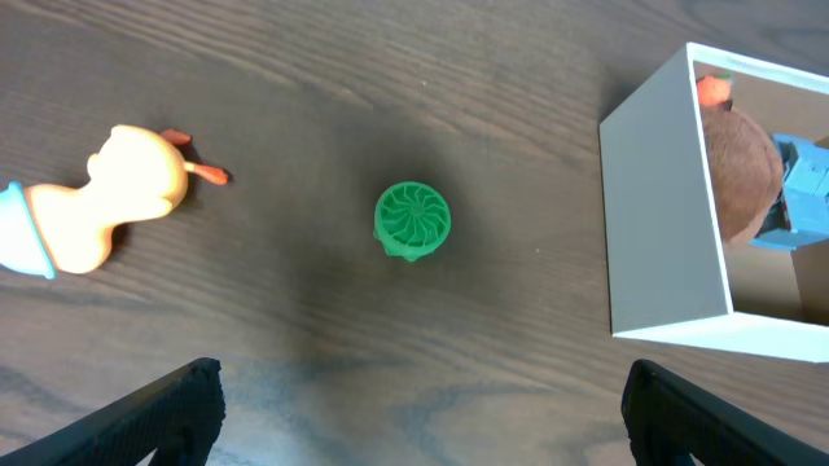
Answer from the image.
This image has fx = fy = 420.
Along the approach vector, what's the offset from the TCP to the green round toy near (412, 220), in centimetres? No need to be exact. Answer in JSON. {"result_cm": 18}
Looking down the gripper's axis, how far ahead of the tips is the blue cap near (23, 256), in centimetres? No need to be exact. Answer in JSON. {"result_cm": 12}
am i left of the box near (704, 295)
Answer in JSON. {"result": true}
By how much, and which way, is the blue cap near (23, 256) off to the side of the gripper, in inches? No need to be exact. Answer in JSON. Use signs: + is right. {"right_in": -8}
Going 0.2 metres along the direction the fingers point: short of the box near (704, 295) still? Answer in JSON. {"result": false}
